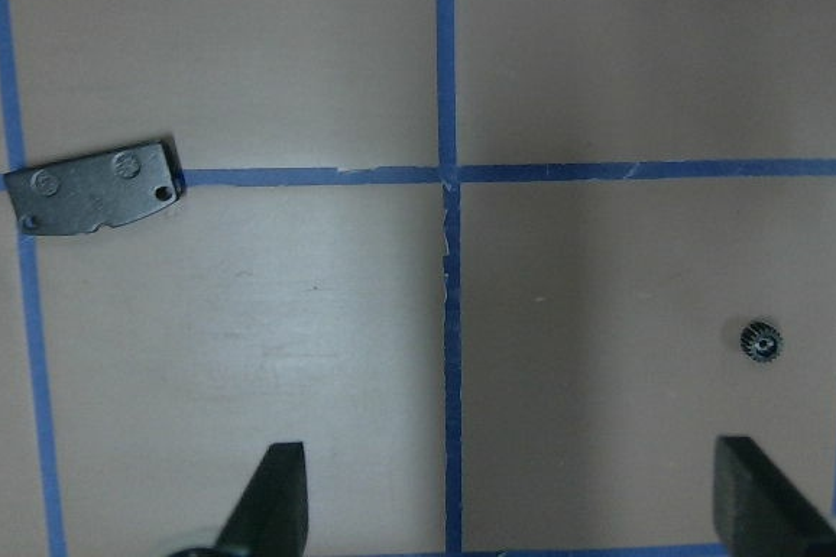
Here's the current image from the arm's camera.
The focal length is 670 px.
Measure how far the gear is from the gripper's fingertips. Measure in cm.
29.5 cm

